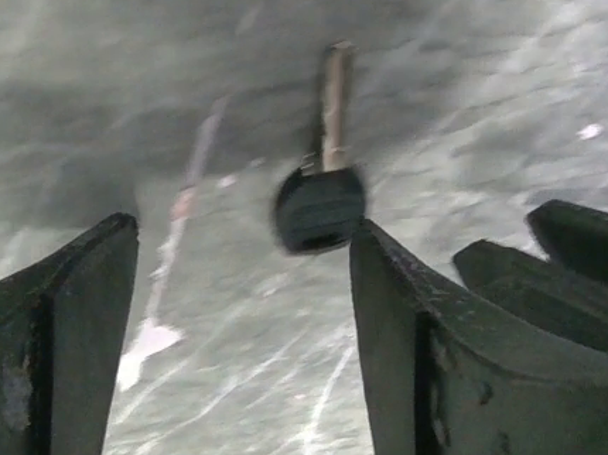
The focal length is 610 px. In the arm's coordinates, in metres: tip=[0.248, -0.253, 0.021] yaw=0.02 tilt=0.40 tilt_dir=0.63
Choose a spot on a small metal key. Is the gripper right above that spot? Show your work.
Small metal key: pixel (320, 208)
Spot straight below the gripper: (229, 197)
Offset right in the picture ~ 0.023 m
Offset up in the picture ~ -0.005 m
Picture right, in the arm's axes = (cos(yaw), sin(yaw)) = (cos(0.02), sin(0.02)) = (1.000, 0.020)
Picture up, in the arm's axes = (-sin(yaw), cos(yaw)) = (-0.020, 1.000)
Move = offset right * picture right + offset up * picture up = 0.023 * (1.000, 0.020) + (-0.005) * (-0.020, 1.000) = (0.023, -0.005) m
Goal = tip + move = (0.248, -0.253) + (0.023, -0.005) = (0.271, -0.258) m
Distance to move = sqrt(0.023**2 + (-0.005)**2) = 0.024 m
Lined up (within 0.02 m)? 0.024 >= 0.02, so no
